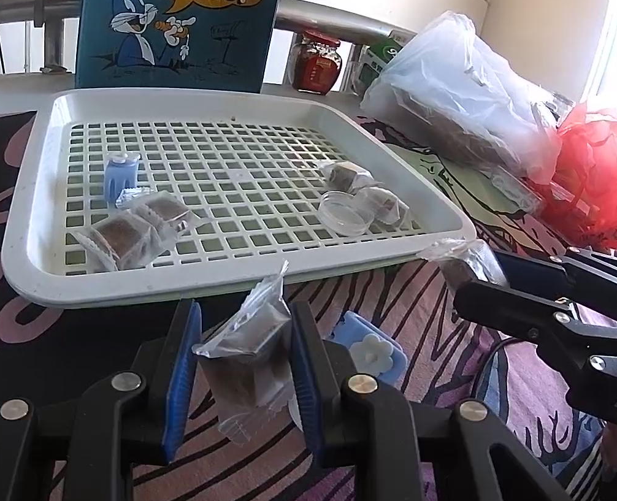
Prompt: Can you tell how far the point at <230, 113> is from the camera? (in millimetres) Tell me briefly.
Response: From the viewpoint of this photo, the point at <230, 113> is 366 millimetres away.

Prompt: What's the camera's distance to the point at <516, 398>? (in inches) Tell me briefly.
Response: In this image, the depth of the point at <516, 398> is roughly 8.1 inches.

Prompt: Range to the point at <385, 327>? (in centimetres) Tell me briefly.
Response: Along the camera's viewing axis, the point at <385, 327> is 22.6 centimetres out.

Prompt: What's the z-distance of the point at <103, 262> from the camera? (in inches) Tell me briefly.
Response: Looking through the camera, the point at <103, 262> is about 6.3 inches away.

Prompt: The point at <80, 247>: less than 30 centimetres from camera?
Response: Yes

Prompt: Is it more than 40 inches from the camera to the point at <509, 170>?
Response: No

